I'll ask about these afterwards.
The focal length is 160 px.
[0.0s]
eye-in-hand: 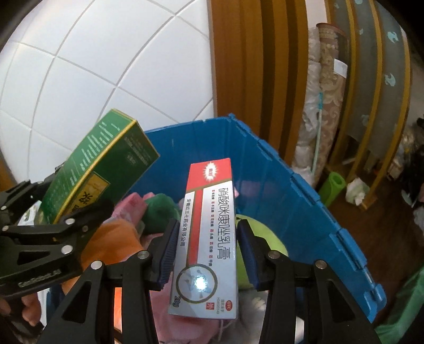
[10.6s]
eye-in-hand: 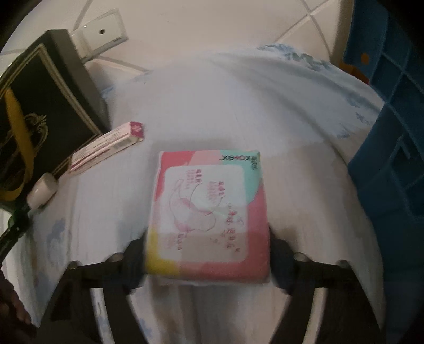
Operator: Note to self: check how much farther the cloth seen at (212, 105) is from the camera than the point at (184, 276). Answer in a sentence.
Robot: Taking the point at (184, 276) as the reference, the cloth seen at (212, 105) is farther away by 11.2 cm.
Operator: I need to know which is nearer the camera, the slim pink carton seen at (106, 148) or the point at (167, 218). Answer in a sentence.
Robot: Of the slim pink carton seen at (106, 148) and the point at (167, 218), the one in front from the camera's view is the point at (167, 218).
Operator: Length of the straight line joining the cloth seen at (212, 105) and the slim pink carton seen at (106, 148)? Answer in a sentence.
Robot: The actual distance between the cloth seen at (212, 105) and the slim pink carton seen at (106, 148) is close to 13.8 cm.
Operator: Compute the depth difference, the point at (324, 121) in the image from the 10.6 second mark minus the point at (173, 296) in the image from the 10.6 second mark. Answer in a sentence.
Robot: With the point at (173, 296) in the image from the 10.6 second mark set to zero depth, the point at (324, 121) in the image from the 10.6 second mark sits at 5.9 cm.
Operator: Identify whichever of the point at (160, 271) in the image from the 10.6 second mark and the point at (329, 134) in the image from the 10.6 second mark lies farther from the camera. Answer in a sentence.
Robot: Depth comparison of the point at (160, 271) in the image from the 10.6 second mark and the point at (329, 134) in the image from the 10.6 second mark: the farther is the point at (329, 134) in the image from the 10.6 second mark.
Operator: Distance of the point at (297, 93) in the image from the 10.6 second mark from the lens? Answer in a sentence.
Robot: The range from the camera to the point at (297, 93) in the image from the 10.6 second mark is 18.9 cm.
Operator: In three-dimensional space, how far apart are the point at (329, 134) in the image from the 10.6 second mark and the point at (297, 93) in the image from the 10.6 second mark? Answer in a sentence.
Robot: The estimated distance from the point at (297, 93) in the image from the 10.6 second mark to the point at (329, 134) in the image from the 10.6 second mark is 8.3 cm.
